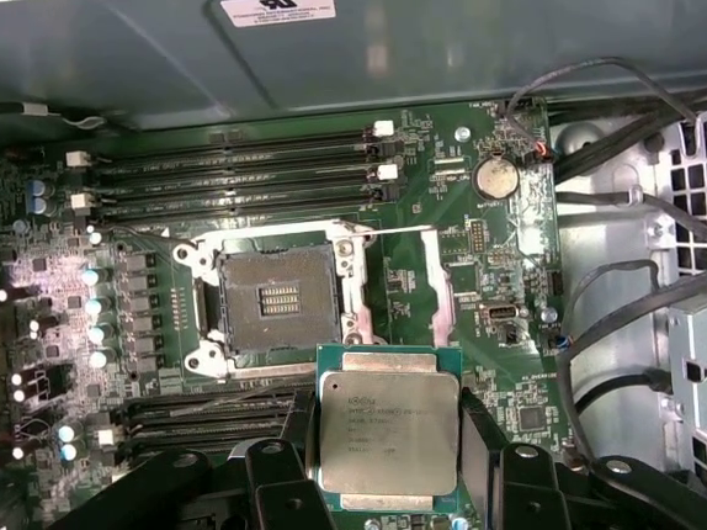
width of the socket? -> Looks like 5.9 cm.
Which has the larger depth value, the cpu or the motherboard? -> The motherboard is more distant.
